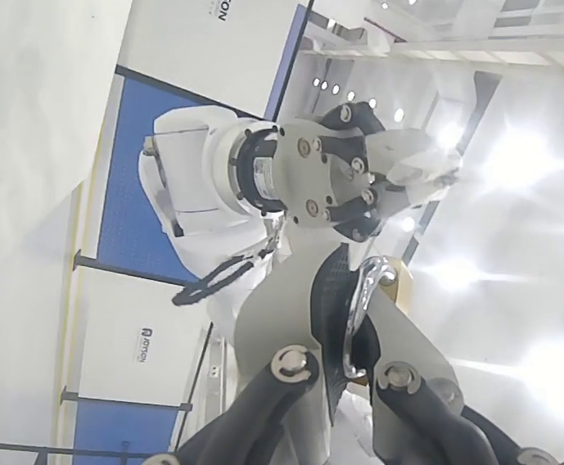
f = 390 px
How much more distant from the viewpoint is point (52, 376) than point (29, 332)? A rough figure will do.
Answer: 0.8m.
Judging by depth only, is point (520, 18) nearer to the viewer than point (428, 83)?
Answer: Yes.
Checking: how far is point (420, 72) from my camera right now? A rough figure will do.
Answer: 7.5m.
